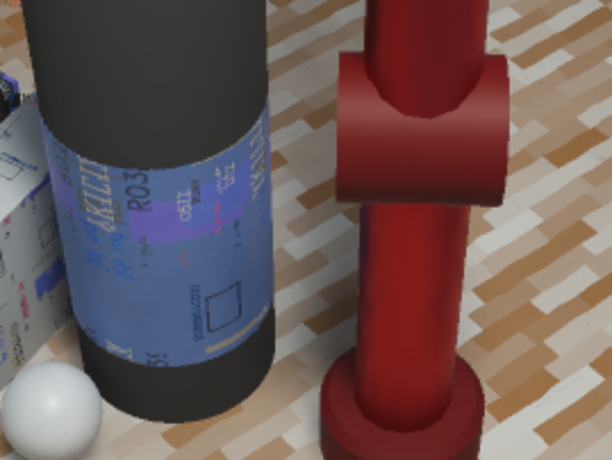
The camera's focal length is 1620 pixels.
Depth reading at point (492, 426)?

~70.3 cm

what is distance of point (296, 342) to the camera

~73.5 cm

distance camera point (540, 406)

~71.0 cm

